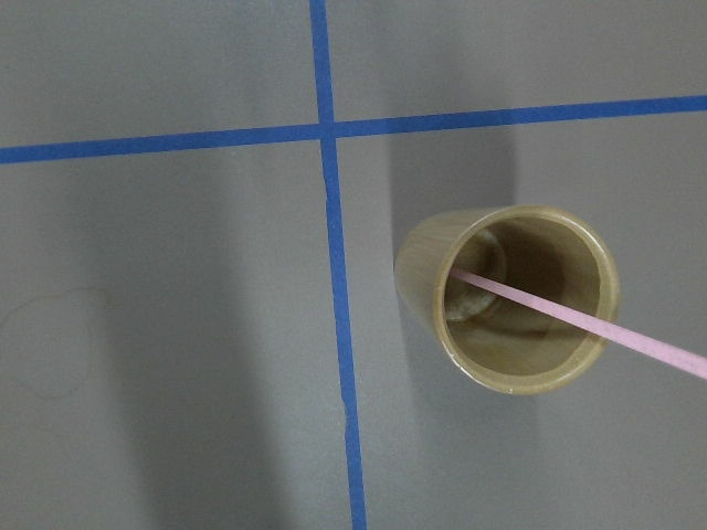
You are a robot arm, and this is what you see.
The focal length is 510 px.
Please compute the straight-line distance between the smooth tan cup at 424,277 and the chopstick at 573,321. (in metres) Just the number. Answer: 0.067
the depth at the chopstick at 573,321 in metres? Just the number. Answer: 0.221
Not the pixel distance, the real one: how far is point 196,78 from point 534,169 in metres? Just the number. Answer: 0.225
